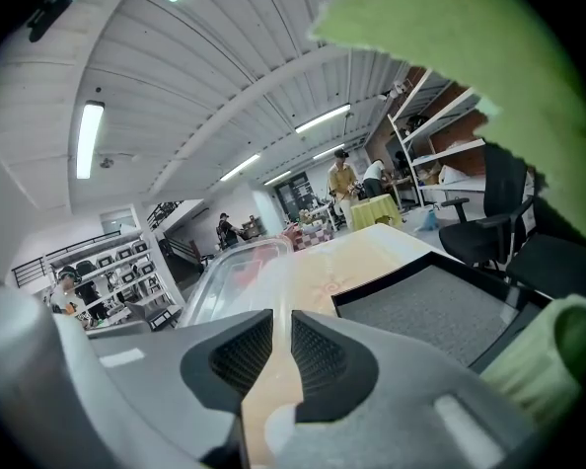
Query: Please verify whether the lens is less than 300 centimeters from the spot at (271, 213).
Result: no
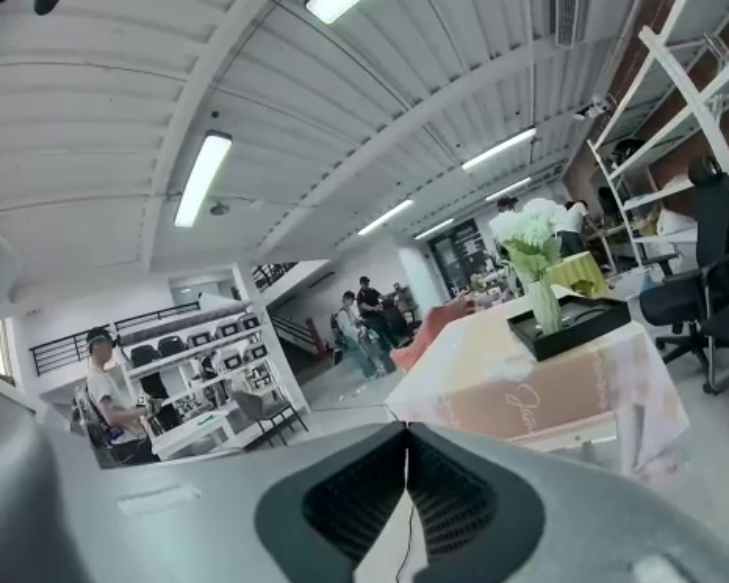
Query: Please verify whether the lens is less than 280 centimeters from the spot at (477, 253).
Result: no
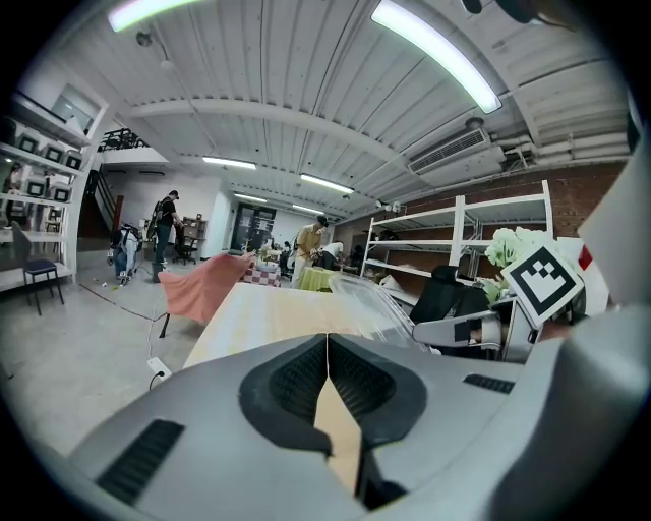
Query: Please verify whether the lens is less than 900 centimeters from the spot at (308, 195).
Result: yes
